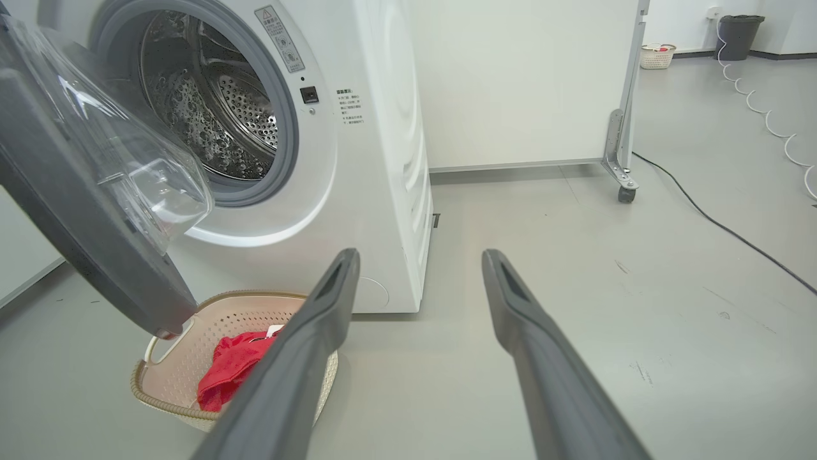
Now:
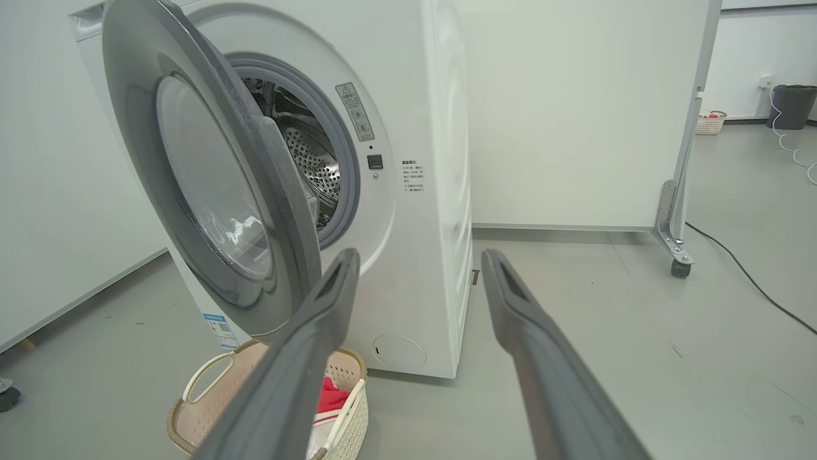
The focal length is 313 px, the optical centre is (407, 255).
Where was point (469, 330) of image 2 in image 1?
[431, 270]
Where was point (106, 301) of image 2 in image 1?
[54, 285]
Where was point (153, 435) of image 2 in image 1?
[124, 403]
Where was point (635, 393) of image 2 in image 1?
[582, 308]
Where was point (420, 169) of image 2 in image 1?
[357, 98]
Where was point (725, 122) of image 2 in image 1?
[674, 56]
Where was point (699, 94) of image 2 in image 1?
[643, 19]
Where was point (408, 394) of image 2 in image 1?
[376, 333]
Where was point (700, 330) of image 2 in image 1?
[641, 249]
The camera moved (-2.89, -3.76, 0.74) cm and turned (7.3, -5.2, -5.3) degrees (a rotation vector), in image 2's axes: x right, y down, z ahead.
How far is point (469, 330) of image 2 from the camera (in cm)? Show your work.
Same point in image 1: (431, 270)
Lens distortion: small
With the camera's turn undone = (431, 270) rotated by (-7.3, 5.2, 5.3) degrees = (457, 314)
Shift in y = 314 − 330 = -16 px
Pixels from centre = 314 − 255 = 59 px
Depth = (focal length × move down − pixels from centre × move ahead) ÷ shift = (313 × (-3.76) − 59 × 0.74) ÷ (-16) = (-1176.88 − 43.66) ÷ (-16) = -1220.54 ÷ (-16) = 76.3 cm
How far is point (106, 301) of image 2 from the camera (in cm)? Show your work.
Same point in image 1: (54, 285)
Lens distortion: too large to triangulate
Depth by eye ≈ 113.0 cm
